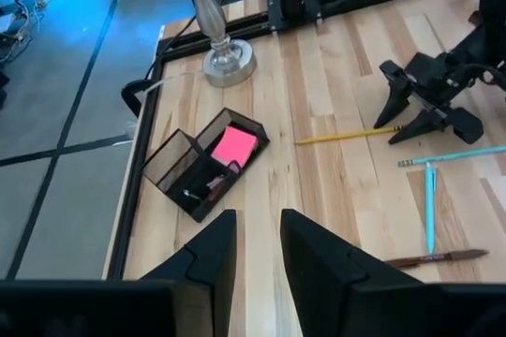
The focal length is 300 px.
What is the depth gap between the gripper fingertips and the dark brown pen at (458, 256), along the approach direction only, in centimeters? Roughly 23.8 cm.
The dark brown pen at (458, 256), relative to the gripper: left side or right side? Right.
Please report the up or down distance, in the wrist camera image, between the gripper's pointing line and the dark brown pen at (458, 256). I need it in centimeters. Down by 18.4 cm.
